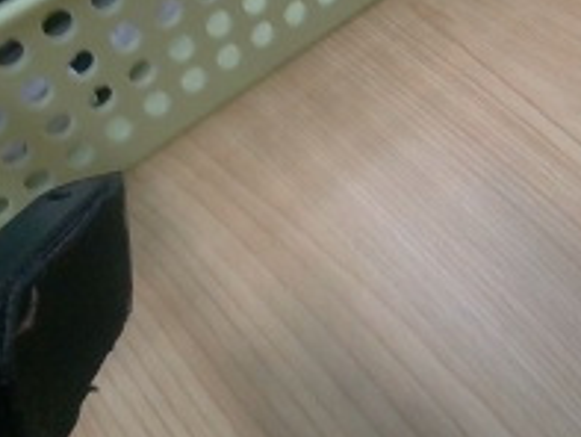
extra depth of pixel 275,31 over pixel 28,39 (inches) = 2.4
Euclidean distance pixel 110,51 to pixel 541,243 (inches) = 5.5
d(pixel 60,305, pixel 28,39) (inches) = 4.5
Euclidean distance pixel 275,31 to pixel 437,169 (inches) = 3.0
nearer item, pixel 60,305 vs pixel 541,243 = pixel 60,305
